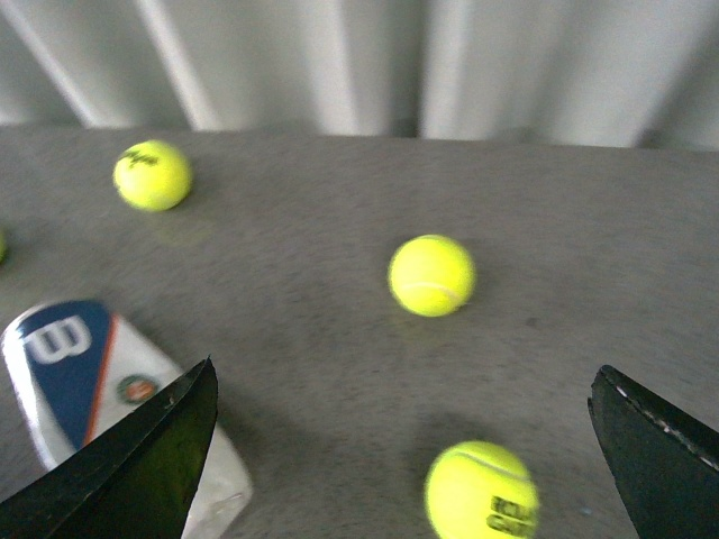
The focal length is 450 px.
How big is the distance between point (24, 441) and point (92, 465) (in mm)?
380

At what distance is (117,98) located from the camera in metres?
0.539

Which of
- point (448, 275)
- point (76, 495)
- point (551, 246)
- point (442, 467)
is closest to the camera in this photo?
point (76, 495)

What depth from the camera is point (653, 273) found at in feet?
1.334

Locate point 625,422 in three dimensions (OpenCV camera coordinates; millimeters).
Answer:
(52, 29, 87)

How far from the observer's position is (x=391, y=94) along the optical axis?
50.0cm

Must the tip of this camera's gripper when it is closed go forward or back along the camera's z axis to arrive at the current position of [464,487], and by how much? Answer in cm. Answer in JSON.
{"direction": "forward", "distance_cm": 16.1}

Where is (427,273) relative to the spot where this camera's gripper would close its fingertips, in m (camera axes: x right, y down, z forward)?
(0.045, -0.024, 0.251)

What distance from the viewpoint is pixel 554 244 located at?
0.430 m

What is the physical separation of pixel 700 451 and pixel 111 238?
0.513 m

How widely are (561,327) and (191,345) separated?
32.2cm

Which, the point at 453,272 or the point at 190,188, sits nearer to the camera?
the point at 453,272

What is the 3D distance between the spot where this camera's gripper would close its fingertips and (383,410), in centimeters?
26.5

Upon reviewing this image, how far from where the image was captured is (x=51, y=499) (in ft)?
0.203

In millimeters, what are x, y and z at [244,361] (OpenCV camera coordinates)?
(-99, 74, 383)

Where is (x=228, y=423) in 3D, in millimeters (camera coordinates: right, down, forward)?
(-104, 118, 354)

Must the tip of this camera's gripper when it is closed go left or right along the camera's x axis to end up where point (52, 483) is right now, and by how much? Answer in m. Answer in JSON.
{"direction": "left", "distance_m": 0.053}

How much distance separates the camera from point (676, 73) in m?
0.430

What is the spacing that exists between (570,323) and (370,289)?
0.177 meters

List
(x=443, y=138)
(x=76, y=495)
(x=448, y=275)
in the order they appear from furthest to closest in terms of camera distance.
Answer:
(x=443, y=138) > (x=448, y=275) > (x=76, y=495)

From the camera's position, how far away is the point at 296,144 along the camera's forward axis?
532mm

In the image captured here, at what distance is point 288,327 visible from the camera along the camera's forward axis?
15.67 inches

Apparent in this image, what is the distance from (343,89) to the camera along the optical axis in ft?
1.567

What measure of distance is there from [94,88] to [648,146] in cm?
65.1

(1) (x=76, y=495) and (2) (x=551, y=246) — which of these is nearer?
(1) (x=76, y=495)

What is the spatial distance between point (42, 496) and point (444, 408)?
0.316 m

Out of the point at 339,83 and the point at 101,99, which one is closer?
the point at 339,83
